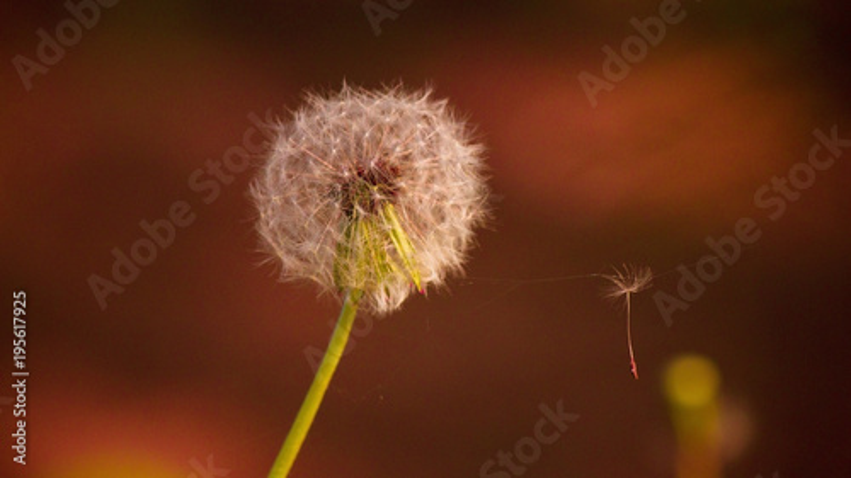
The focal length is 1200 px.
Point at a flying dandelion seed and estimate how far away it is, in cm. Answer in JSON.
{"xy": [625, 290], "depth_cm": 18.2}
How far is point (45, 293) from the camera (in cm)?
18.4
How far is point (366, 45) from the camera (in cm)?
19.5
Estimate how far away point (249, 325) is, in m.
0.191
